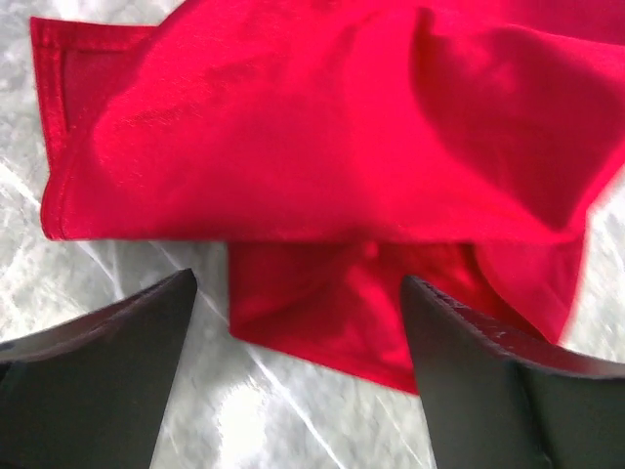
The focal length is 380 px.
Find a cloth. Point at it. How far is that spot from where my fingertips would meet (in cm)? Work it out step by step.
Where the fingertips would meet: pixel (296, 282), depth ≈ 14.9 cm
Cloth: pixel (220, 97), depth ≈ 13.9 cm
Forward = object depth − fingertip depth = 13.9 − 14.9 = -1.0 cm
Right of the fingertips ≈ -2.7 cm
Down from the fingertips ≈ -6.9 cm
Total distance = √(forward² + right² + down²) = √((-1.0)² + (-2.7)² + (-6.9)²) = 7.5 cm
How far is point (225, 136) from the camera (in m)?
0.137
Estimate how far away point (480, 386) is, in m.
0.079
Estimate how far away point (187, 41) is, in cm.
13.8
